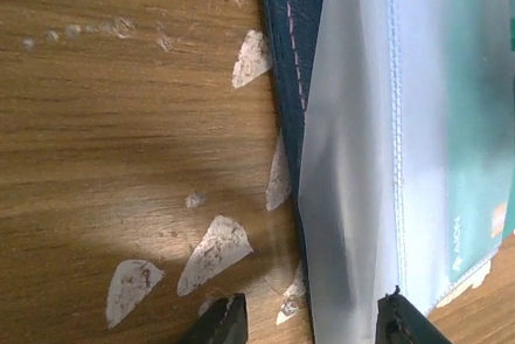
Looking down the gripper's axis, the fingertips are behind the card holder at (285, 25) by 1.6 centimetres.
To bring the jaws onto the card holder at (285, 25) vertically in the wrist view, the gripper should travel 5.8 centimetres up.
The left-right offset of the card holder at (285, 25) with respect to the end effector is 0.5 centimetres to the left.
